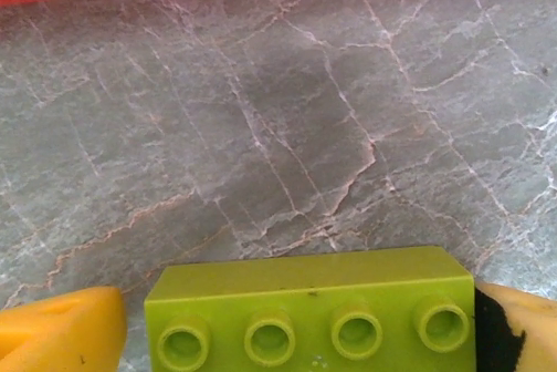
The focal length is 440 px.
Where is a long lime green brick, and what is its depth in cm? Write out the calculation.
Position in the image: (361, 331)
Opposite edges: (148, 329), (473, 329)
Size in the image = 473 - 148 = 325 px
True size ≈ 6.1 cm
Distance = focal length × true size / size in the image = 440 × 6.1 / 325 = 8.3 cm
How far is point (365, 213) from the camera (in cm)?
10.0
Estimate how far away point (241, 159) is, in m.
0.099
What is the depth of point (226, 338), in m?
0.082
